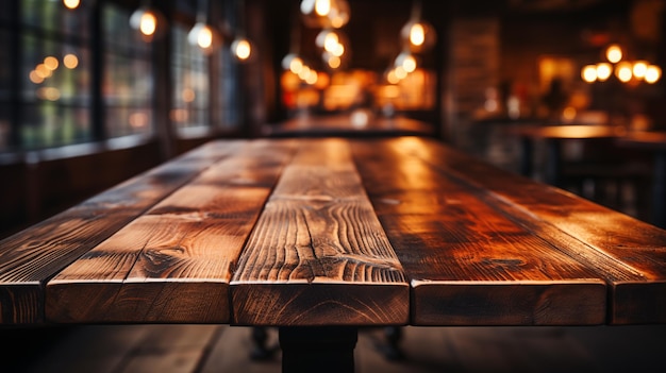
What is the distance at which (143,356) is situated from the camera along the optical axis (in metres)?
2.85

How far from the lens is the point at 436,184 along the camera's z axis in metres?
1.87

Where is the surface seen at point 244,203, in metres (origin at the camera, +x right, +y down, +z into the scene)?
(-0.20, 0.04, 1.53)

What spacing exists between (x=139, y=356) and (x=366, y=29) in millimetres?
11519

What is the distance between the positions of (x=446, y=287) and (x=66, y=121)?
423 cm

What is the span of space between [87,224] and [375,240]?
57 centimetres

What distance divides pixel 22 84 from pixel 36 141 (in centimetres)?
38

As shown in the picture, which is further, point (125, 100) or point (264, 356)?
point (125, 100)

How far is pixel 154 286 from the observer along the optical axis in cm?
88

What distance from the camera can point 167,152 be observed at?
6441 mm

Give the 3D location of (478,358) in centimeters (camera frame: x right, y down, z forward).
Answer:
(62, 74, 285)

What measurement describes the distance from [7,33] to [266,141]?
1.60 m

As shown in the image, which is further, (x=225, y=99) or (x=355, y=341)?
(x=225, y=99)

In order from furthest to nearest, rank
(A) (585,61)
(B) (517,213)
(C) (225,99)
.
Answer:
1. (A) (585,61)
2. (C) (225,99)
3. (B) (517,213)

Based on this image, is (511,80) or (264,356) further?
(511,80)

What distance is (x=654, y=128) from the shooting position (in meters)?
6.59

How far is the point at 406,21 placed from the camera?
41.8ft

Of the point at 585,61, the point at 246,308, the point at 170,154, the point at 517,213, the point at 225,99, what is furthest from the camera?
the point at 585,61

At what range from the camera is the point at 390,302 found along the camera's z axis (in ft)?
2.82

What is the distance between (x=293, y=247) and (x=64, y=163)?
3.59m

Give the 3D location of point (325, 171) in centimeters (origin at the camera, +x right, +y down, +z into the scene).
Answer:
(-3, -5, 221)

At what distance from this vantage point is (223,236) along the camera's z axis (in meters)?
1.16

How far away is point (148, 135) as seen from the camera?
636 centimetres
